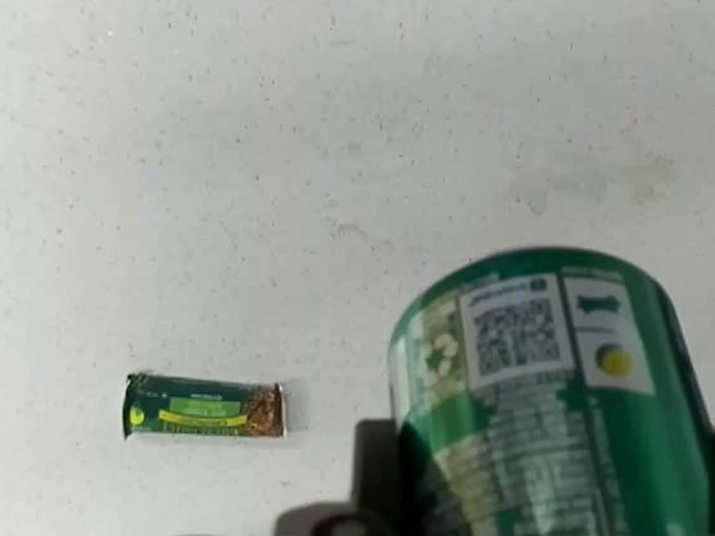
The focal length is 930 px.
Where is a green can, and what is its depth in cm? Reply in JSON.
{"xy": [547, 402], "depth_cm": 14.5}
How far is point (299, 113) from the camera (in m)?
0.631
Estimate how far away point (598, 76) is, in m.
0.667
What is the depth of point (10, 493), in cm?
72.4
